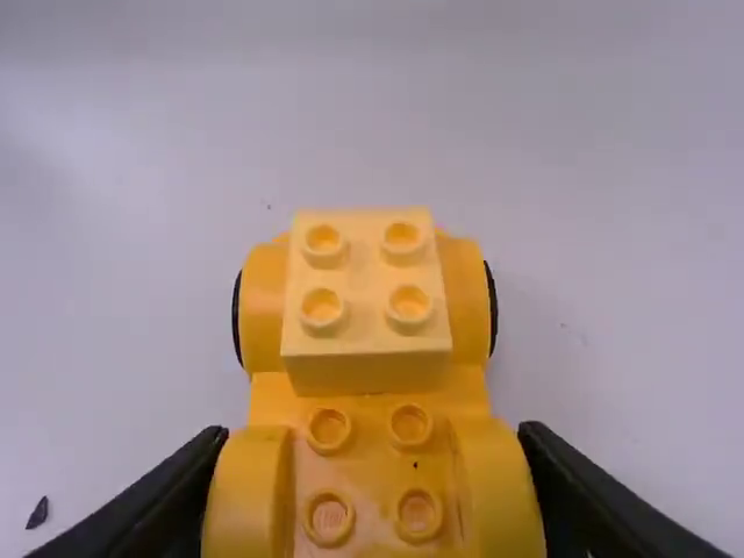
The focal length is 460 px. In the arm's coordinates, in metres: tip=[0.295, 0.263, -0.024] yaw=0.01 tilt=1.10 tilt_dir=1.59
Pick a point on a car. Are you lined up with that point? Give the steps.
Car: at (371, 408)
Going straight down, the gripper lands at: (376, 451)
Gap right in the image: about -0.001 m
Gap up in the image: about 0.004 m
Image right, in the arm's axes = (cos(yaw), sin(yaw)) = (cos(0.01), sin(0.01)) = (1.000, 0.010)
Image up, in the arm's axes = (-sin(yaw), cos(yaw)) = (-0.010, 1.000)
Move = gap right * image right + gap up * image up = -0.001 * (1.000, 0.010) + 0.004 * (-0.010, 1.000) = (-0.001, 0.004) m
Goal = tip + move = (0.295, 0.263) + (-0.001, 0.004) = (0.294, 0.267) m
Distance to move = sqrt((-0.001)^2 + 0.004^2) = 0.004 m
Lined up (within 0.02 m)? 0.004 < 0.02, so yes
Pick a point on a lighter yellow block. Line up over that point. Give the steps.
Lighter yellow block: at (364, 279)
Going straight down, the gripper lands at: (376, 451)
Gap right in the image: about -0.002 m
Gap up in the image: about 0.024 m
Image right, in the arm's axes = (cos(yaw), sin(yaw)) = (cos(0.01), sin(0.01)) = (1.000, 0.010)
Image up, in the arm's axes = (-sin(yaw), cos(yaw)) = (-0.010, 1.000)
Move = gap right * image right + gap up * image up = -0.002 * (1.000, 0.010) + 0.024 * (-0.010, 1.000) = (-0.002, 0.024) m
Goal = tip + move = (0.295, 0.263) + (-0.002, 0.024) = (0.293, 0.287) m
Distance to move = sqrt((-0.002)^2 + 0.024^2) = 0.024 m
Lined up before the move (within 0.02 m)? 0.024 >= 0.02, so no
